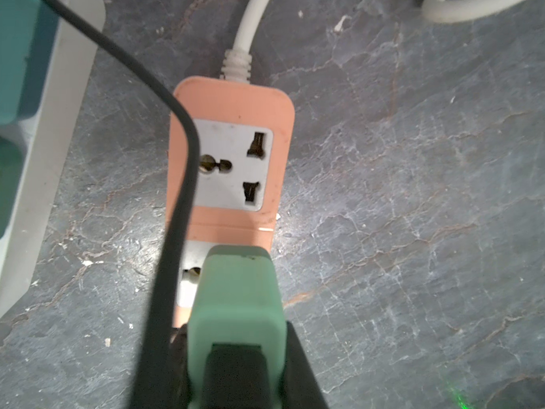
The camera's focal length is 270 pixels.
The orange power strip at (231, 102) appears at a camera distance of 102 mm.
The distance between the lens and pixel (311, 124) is 140 mm.
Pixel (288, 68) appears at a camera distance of 128 mm.
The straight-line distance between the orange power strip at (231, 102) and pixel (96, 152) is 74 mm.
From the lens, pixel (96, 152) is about 120 mm away.
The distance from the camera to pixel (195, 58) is 117 mm.
